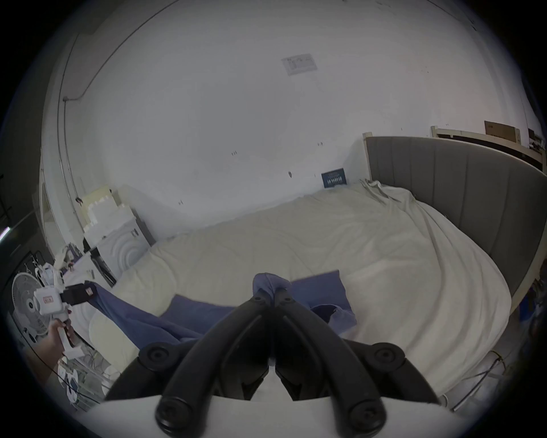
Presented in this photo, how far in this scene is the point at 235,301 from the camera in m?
0.463

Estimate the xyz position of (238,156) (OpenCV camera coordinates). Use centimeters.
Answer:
(-25.8, -46.3, 111.3)

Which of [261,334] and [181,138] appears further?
[181,138]

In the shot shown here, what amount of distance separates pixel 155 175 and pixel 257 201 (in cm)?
99.9

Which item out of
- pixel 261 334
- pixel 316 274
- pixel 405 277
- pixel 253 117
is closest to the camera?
pixel 261 334

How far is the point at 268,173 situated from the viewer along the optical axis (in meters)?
1.157

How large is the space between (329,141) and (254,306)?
1193 mm

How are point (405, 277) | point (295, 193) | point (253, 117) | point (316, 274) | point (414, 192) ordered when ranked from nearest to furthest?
point (405, 277) → point (316, 274) → point (414, 192) → point (253, 117) → point (295, 193)

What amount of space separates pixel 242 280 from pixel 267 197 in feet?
2.587

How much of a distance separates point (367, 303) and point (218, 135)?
1.280 meters

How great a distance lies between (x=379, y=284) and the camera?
0.346 m

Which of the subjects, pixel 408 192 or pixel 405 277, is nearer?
pixel 405 277

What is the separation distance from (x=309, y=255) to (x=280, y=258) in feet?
0.365

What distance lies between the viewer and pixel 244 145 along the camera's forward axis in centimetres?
108.0

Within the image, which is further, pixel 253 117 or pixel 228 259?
pixel 253 117

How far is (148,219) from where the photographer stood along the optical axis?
4.593ft

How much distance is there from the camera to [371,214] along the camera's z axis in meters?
0.610

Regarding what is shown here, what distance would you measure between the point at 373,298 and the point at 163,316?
2.305 ft

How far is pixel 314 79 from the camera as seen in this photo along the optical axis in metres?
0.839

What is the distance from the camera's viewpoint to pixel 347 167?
1092 mm

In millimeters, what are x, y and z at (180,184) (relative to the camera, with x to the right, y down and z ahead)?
(-802, -300, 1225)

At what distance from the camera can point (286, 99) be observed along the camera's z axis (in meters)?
0.923

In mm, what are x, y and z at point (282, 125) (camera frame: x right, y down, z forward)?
(59, -650, 1008)
